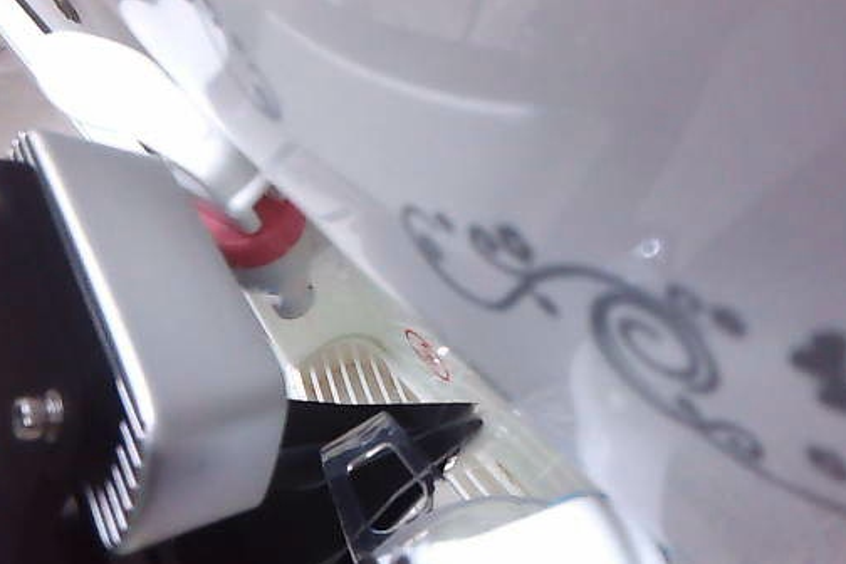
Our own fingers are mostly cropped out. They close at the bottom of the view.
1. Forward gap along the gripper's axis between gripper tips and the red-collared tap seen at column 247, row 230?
About 8.5 cm along the axis.
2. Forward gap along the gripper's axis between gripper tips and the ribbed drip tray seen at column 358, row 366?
About 21.2 cm along the axis.
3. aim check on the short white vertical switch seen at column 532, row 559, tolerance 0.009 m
no
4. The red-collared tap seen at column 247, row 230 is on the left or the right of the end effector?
Left, as far as I can tell.
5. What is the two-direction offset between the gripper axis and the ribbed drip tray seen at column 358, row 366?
The sideways and vertical offset from the gripper's axis to the ribbed drip tray seen at column 358, row 366 is 3.7 cm left and 14.3 cm down.
